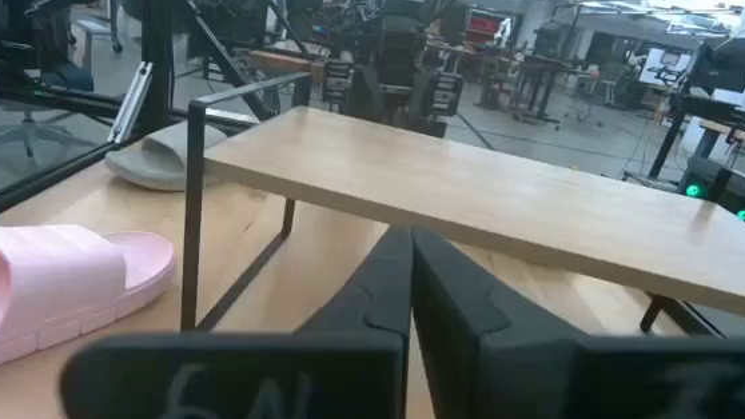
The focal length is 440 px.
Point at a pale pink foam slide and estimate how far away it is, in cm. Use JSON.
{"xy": [40, 283], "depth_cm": 26.9}
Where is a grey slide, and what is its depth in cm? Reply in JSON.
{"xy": [154, 166], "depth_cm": 53.1}
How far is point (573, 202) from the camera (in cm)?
31.0
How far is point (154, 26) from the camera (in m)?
0.69
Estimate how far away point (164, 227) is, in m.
0.45
